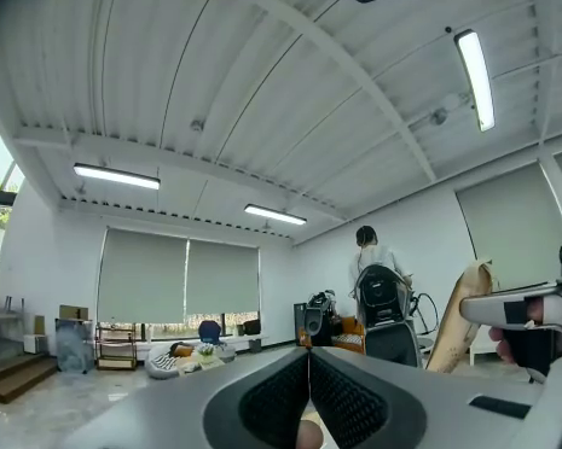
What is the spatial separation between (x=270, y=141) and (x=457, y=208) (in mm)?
2945

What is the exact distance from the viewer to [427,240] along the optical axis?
2.406 m

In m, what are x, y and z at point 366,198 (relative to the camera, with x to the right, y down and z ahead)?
(1.637, -0.547, 3.313)

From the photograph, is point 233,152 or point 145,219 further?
point 145,219

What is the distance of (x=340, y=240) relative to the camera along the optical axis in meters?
3.927

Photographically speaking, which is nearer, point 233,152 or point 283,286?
point 233,152

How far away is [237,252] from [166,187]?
7.417ft

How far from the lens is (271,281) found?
4.561m

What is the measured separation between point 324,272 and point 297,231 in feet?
4.436

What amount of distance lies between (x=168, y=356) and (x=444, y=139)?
5.246m

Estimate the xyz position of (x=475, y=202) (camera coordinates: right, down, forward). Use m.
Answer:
(2.973, -0.505, 1.932)

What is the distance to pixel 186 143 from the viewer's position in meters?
2.098

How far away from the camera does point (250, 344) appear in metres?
3.583

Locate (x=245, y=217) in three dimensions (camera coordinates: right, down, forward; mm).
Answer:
(-764, -152, 4045)

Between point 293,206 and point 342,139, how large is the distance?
5.157 feet

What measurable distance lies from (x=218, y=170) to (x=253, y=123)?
0.814m

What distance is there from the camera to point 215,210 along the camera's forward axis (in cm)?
365.2

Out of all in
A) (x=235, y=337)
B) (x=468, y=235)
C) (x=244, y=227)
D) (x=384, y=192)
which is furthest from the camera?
(x=244, y=227)

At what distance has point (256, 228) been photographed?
4620 mm

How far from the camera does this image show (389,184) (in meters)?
2.854

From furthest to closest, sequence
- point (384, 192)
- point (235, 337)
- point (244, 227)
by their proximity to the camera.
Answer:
point (244, 227) > point (235, 337) > point (384, 192)

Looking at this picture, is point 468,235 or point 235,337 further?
point 235,337

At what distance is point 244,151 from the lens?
90.60 inches
